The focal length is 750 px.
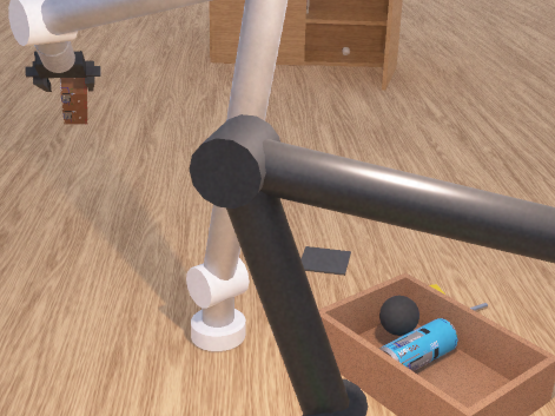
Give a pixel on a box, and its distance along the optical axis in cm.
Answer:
(73, 100), 137.4 cm

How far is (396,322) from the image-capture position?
1111mm

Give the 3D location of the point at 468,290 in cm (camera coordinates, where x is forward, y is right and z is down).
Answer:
(133.4, 34.5, 15.0)

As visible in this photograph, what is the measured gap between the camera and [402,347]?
42.48 inches

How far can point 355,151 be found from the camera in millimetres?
1973

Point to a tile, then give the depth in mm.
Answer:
(325,261), 1417 mm

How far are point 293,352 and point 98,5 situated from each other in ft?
1.820

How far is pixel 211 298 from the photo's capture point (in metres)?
1.109

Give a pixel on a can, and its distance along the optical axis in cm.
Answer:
[423,344], 109.4 cm

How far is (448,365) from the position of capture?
1.124 m

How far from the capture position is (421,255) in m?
1.454

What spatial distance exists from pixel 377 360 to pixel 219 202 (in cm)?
49.2

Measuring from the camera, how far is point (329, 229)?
1550mm

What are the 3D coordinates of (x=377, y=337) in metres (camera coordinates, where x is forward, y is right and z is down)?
(1.191, 0.160, 0.207)

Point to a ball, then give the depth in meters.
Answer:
[400, 315], 1.110 meters

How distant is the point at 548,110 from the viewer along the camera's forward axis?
2376mm
